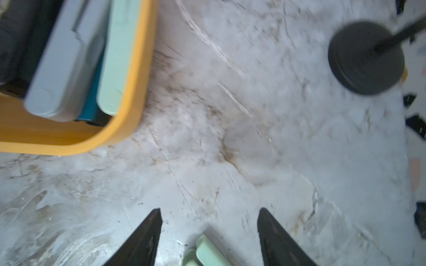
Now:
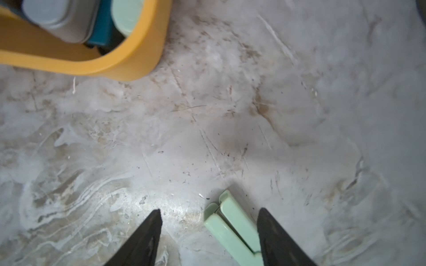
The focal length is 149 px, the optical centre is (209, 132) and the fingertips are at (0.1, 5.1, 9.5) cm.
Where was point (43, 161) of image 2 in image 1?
[22, 226]
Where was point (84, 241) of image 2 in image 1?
out of view
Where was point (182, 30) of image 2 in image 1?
[158, 97]
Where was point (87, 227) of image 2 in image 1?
out of view
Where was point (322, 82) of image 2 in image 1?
[274, 130]
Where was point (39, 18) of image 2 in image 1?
[38, 112]
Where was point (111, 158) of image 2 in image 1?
[93, 215]
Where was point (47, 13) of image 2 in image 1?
[44, 107]
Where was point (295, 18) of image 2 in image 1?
[246, 84]
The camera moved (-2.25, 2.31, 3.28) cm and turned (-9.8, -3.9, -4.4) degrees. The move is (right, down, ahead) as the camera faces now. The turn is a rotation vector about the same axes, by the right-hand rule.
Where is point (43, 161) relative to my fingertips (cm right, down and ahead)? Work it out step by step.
In image 1: (22, 226)
Lens distortion: small, but non-square pixels can throw off triangulation
Depth by eye ≈ 17.2 cm
Right of the camera ≈ -19.3 cm
Down from the camera ≈ 3.2 cm
From the fingertips = (right, down, depth) - fingertips = (-19.3, 3.2, 17.2) - (0.1, 5.1, 9.5) = (-19.4, -1.9, 7.7) cm
Would the fingertips close on that exact spot? no
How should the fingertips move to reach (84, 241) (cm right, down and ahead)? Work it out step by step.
In image 1: out of view, so can't triangulate
Depth by eye ≈ 17.4 cm
Right of the camera ≈ -14.7 cm
Down from the camera ≈ 11.9 cm
From the fingertips = (right, down, depth) - fingertips = (-14.7, 11.9, 17.4) - (0.1, 5.1, 9.5) = (-14.8, 6.8, 7.9) cm
Would the fingertips close on that exact spot? no
